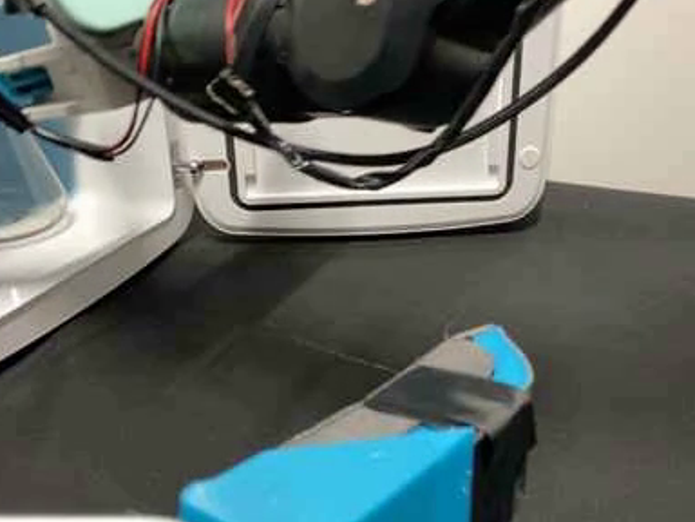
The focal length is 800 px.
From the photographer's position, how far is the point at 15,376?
17.84 inches

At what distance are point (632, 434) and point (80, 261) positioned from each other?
0.345m

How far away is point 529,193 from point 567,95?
0.138m

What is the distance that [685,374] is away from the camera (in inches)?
17.23

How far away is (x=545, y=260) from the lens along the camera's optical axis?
0.577 metres

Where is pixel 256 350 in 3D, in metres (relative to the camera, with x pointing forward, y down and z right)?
(0.472, 0.052, -0.053)

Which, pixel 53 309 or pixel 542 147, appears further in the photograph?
pixel 542 147

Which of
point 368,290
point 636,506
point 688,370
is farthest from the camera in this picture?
point 368,290

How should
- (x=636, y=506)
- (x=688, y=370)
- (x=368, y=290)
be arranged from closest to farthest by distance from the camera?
(x=636, y=506), (x=688, y=370), (x=368, y=290)

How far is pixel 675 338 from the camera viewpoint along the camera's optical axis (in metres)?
0.472

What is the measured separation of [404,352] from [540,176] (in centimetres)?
22.2

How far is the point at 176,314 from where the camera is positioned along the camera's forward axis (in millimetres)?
513

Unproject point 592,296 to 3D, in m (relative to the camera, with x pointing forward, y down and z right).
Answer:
(0.523, 0.023, 0.160)

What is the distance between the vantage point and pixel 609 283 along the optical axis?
1.776ft

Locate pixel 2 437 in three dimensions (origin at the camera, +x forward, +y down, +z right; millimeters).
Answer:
(402, 86, -167)

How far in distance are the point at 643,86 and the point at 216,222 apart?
1.224ft

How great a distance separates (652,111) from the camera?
26.84 inches

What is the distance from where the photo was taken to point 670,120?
0.679 m

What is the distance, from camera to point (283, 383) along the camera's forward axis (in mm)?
439

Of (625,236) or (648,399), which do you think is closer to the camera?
(648,399)

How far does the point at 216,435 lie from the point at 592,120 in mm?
462

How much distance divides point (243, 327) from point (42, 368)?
11.4 cm
